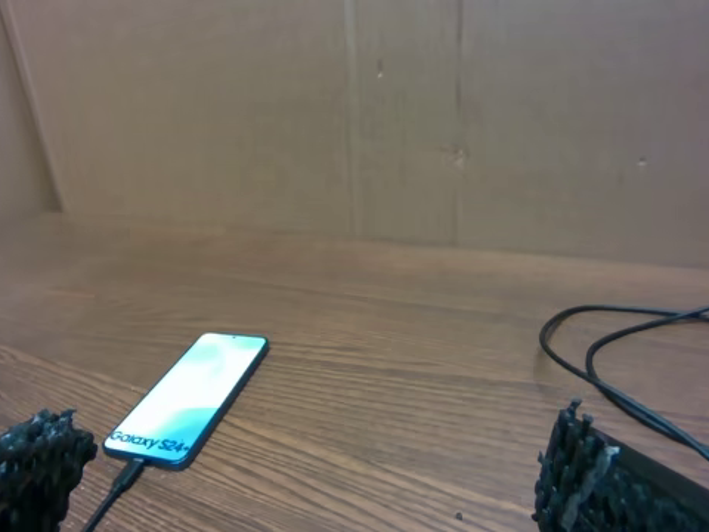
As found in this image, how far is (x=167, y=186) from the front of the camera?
830 millimetres

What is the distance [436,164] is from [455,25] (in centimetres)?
16.1

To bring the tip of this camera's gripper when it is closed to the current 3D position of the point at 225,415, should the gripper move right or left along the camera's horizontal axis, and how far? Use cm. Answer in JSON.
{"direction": "left", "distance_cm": 9.7}

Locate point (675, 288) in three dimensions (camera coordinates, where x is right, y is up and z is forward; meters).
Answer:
(0.324, -0.023, 0.510)

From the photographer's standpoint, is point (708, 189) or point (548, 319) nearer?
point (548, 319)

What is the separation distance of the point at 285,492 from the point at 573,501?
26.0 centimetres

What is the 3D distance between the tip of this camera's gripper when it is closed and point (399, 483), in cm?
24.7

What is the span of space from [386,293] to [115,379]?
29.3 cm

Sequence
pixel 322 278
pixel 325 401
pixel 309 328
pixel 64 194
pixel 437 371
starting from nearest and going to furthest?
pixel 325 401
pixel 437 371
pixel 309 328
pixel 322 278
pixel 64 194

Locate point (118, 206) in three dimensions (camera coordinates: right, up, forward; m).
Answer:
(-0.462, 0.117, 0.903)

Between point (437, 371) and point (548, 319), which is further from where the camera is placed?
point (548, 319)

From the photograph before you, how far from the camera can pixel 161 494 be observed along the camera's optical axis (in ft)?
1.03

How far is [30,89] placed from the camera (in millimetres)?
894

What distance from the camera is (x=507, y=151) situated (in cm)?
58.4

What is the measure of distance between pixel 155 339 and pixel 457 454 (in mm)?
325

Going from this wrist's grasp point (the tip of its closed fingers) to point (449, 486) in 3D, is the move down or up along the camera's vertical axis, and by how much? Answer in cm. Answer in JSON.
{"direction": "down", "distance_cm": 10.6}

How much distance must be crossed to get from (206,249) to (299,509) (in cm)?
49.3

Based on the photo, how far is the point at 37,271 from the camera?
0.69 metres

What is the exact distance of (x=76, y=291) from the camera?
0.61 meters

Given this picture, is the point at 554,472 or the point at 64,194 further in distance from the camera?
the point at 64,194

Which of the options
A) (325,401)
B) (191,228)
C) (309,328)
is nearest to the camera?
(325,401)

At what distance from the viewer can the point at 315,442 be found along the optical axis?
0.35 meters

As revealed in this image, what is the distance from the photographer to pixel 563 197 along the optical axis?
0.58m

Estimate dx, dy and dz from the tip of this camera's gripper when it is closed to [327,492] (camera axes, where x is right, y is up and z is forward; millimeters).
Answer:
(-10, -112, 215)

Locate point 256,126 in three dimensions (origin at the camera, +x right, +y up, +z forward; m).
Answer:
(-0.149, 0.210, 0.711)

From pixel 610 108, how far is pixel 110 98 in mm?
770

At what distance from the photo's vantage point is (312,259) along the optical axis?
65.1 centimetres
